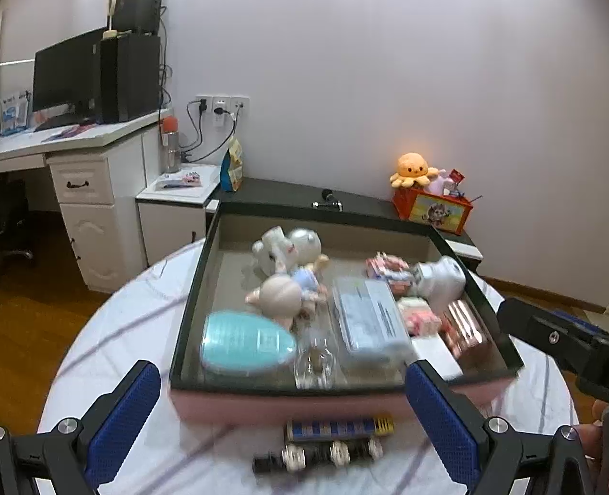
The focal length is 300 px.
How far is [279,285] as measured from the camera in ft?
0.82

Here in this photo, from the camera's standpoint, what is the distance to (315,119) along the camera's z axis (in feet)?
4.05

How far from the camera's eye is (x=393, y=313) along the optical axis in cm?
25.3

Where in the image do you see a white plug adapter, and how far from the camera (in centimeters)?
(441, 278), 28.9 centimeters

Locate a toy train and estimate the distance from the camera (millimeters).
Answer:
(326, 444), 164 millimeters

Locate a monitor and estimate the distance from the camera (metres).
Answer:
[66,81], 0.906 metres

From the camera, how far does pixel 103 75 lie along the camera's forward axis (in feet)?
2.57

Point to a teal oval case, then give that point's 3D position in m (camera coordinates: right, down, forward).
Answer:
[244,341], at (-0.042, 0.066, 0.200)

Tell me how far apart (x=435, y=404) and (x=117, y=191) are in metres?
1.11

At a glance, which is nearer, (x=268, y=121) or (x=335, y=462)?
(x=335, y=462)

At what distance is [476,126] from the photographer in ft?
3.88

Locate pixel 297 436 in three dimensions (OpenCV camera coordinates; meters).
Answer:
(-0.002, 0.122, 0.164)

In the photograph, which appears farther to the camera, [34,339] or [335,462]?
[34,339]

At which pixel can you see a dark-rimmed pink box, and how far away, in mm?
(186, 326), 186 mm

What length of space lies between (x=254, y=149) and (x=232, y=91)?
0.29m

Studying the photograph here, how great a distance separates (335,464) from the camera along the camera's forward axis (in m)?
0.16

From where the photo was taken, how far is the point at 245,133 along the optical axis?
1268 millimetres

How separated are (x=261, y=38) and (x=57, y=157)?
938 millimetres

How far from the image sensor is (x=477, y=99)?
1.11 m

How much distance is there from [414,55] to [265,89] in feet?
2.24

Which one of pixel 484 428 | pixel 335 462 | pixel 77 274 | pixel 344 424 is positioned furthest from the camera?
pixel 77 274

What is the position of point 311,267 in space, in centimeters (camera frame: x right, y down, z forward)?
(0.7, 2.0, 29.2)
